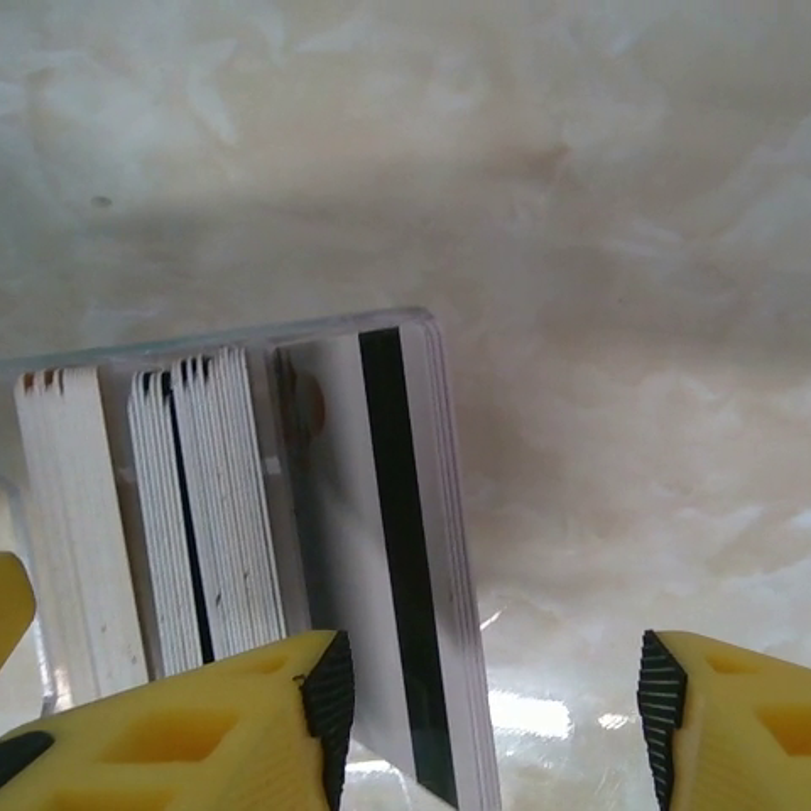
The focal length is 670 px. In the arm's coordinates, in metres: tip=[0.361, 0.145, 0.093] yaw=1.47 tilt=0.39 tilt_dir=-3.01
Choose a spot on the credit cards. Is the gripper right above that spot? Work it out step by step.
Credit cards: at (206, 490)
Spot straight below the gripper: (524, 522)
Gap right in the picture ≈ -0.049 m
Gap up in the picture ≈ 0.021 m
Picture right, in the arm's axes = (cos(yaw), sin(yaw)) = (cos(1.47), sin(1.47)) = (0.101, 0.995)
Picture up, in the arm's axes = (-sin(yaw), cos(yaw)) = (-0.995, 0.101)
Move = gap right · picture right + gap up · picture up = -0.049 · (0.101, 0.995) + 0.021 · (-0.995, 0.101) = (-0.026, -0.047) m
New position = tip + move = (0.361, 0.145) + (-0.026, -0.047) = (0.335, 0.098) m
Distance to move = √((-0.026)² + (-0.047)²) = 0.054 m
Lined up (within 0.02 m)? 0.054 ≥ 0.02, so no
